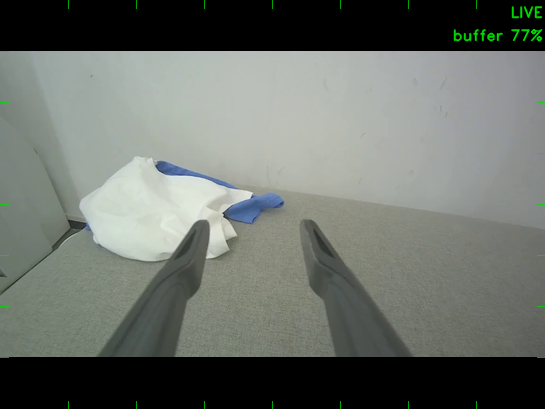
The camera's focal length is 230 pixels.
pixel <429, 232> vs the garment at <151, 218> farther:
pixel <429, 232>
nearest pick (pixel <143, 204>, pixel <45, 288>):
pixel <45, 288>
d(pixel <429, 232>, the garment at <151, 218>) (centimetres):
46.6
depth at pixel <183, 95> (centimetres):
60.4
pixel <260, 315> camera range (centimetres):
25.5
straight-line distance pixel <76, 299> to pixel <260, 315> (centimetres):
21.3
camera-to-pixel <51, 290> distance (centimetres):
25.9
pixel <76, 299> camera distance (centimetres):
25.3
